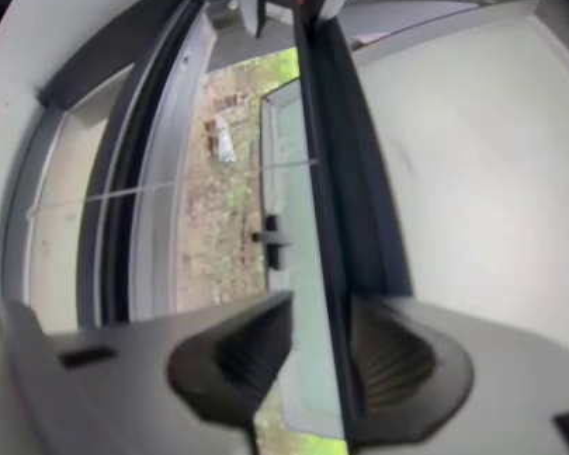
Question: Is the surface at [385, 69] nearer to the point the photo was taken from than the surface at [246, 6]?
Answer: Nope.

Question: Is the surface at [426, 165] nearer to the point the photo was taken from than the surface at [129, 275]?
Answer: Nope.

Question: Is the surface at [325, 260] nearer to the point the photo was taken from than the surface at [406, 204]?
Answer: Yep.

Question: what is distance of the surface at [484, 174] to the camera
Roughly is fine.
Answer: 245 millimeters.

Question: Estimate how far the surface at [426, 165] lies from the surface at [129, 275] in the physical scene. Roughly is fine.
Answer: 430 millimeters.

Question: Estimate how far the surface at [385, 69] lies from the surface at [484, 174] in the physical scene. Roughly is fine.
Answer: 318 millimeters.

